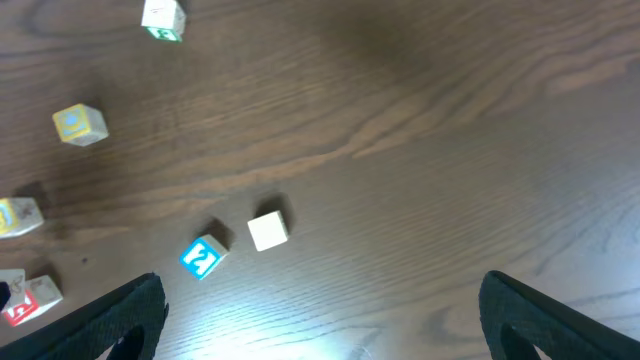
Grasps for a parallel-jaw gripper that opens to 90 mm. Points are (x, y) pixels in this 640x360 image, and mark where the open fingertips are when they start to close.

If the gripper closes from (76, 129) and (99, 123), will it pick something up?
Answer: No

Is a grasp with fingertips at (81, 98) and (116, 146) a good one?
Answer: Yes

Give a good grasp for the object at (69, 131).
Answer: [[71, 98], [101, 160]]

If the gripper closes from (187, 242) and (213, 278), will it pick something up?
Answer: Yes

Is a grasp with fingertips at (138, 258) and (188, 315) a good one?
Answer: No

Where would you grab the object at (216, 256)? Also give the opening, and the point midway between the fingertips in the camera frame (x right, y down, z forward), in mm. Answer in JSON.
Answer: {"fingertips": [[189, 236], [225, 272]], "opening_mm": 52, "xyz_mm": [-112, 78, 332]}

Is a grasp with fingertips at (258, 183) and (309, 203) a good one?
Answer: No

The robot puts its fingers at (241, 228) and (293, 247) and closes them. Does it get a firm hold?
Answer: Yes

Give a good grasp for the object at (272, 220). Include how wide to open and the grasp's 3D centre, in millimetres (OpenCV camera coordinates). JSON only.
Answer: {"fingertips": [[246, 238], [294, 219]], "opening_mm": 53, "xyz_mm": [-47, 52, 335]}

